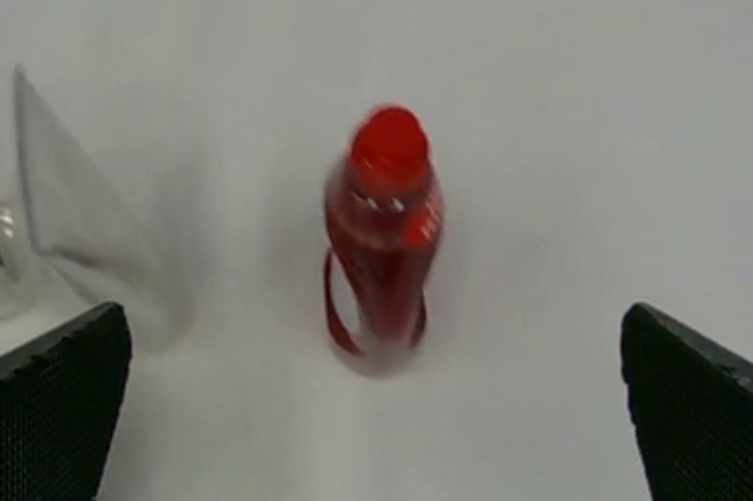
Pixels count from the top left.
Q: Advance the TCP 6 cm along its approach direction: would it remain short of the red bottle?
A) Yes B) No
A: A
